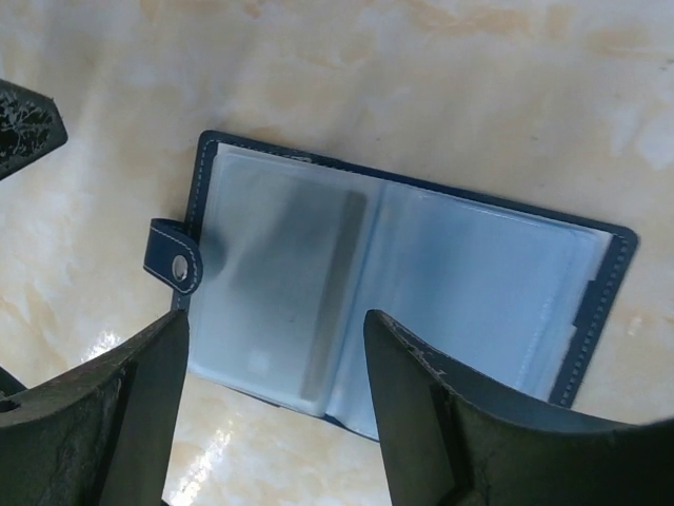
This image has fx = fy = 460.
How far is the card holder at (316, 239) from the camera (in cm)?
16.8
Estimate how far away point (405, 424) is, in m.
0.10
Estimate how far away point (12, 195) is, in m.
0.22
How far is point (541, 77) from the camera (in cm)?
14.7
